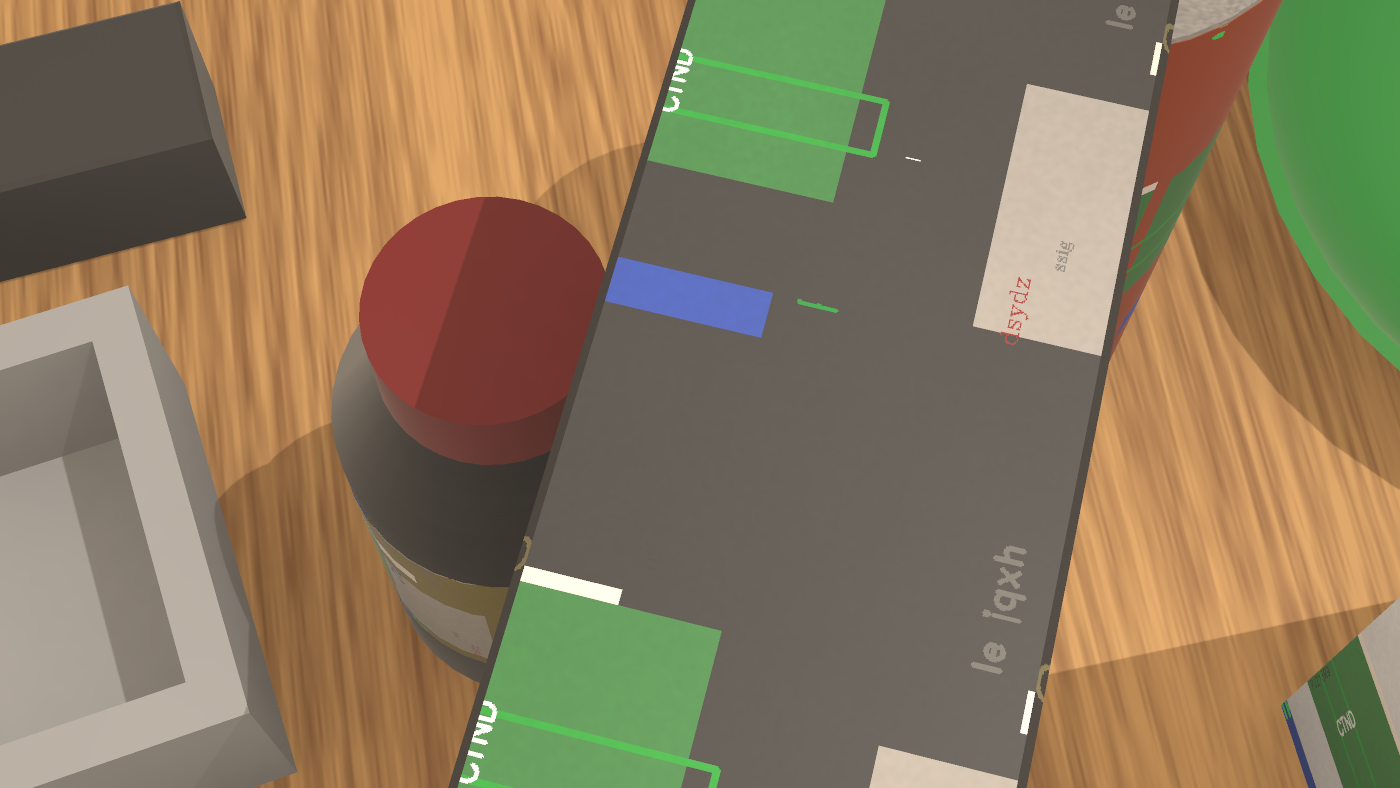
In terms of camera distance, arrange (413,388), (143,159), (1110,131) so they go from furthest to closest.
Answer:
(143,159) > (413,388) > (1110,131)

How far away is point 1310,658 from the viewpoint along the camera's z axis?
0.323 metres

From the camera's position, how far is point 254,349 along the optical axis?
34.2 cm

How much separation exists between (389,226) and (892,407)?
204 millimetres

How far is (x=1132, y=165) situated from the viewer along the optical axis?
169mm

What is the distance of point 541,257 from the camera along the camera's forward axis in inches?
9.65

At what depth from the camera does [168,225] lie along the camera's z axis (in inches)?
13.58

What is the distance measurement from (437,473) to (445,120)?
0.123 meters

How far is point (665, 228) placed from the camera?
167mm

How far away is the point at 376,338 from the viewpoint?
9.48 inches

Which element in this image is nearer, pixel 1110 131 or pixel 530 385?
pixel 1110 131

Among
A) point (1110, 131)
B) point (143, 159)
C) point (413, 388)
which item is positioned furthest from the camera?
point (143, 159)

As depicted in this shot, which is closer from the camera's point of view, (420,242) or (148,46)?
(420,242)

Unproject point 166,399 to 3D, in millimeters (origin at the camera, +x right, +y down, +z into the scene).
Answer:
(-80, 1, 305)

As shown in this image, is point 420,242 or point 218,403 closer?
point 420,242

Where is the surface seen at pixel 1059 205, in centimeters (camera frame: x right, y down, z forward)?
(3.0, -1.6, 16.8)

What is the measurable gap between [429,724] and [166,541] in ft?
0.175

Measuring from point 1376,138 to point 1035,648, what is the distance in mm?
229

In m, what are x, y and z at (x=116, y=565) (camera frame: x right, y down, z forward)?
(-0.093, 0.027, 0.324)

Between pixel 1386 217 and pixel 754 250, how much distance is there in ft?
0.700

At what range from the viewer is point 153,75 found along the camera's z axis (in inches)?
12.94

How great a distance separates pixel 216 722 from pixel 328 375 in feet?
0.255

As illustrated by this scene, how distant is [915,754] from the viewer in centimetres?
15.0
